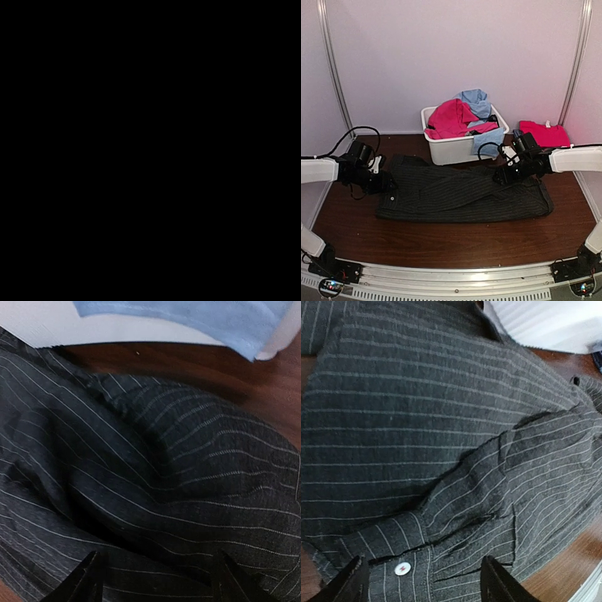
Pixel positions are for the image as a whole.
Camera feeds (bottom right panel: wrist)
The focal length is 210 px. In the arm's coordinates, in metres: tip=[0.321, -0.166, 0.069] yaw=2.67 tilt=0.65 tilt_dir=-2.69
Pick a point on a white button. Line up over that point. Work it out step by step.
White button: at (401, 568)
Going straight down, the gripper lands at: (395, 540)
Error right in the picture ~ 0.004 m
Error up in the picture ~ -0.023 m
Picture right, in the arm's axes = (cos(yaw), sin(yaw)) = (cos(2.67), sin(2.67)) = (-0.891, 0.454)
Picture up, in the arm's axes = (-sin(yaw), cos(yaw)) = (-0.454, -0.891)
Move = error right * picture right + error up * picture up = 0.004 * (-0.891, 0.454) + (-0.023) * (-0.454, -0.891) = (0.007, 0.022) m
New position = tip + move = (0.321, -0.166) + (0.007, 0.022) = (0.328, -0.144) m
Distance to move = sqrt(0.007**2 + 0.022**2) = 0.023 m
Lined up before moving (within 0.02 m)? 0.023 >= 0.02, so no
